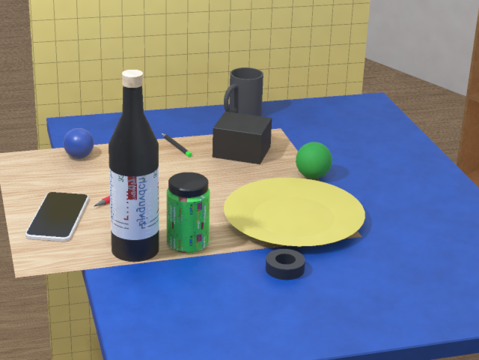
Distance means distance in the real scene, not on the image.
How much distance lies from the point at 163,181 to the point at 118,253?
27.6cm

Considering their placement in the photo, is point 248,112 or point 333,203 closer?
point 333,203

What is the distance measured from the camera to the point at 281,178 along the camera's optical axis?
6.126 ft

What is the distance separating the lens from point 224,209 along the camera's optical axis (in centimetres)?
175.6

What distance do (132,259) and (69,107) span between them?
73.4 cm

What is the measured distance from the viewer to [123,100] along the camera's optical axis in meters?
1.537

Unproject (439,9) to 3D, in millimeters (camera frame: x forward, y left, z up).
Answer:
(4661, -899, 765)

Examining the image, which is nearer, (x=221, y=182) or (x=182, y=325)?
(x=182, y=325)

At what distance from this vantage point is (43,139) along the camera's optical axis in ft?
7.520

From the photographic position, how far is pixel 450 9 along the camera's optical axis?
461.7 centimetres

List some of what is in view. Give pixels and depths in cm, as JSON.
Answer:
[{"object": "ball", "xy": [313, 160], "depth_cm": 186.4}]

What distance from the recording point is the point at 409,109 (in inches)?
178.61

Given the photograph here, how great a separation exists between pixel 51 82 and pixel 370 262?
91.4 centimetres

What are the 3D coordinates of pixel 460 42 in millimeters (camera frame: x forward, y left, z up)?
(4626, -986, 612)

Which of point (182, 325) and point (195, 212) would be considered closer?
point (182, 325)

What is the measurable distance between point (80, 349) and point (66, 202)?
886 millimetres

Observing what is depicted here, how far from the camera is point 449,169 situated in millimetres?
1957

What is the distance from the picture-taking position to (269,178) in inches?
74.88
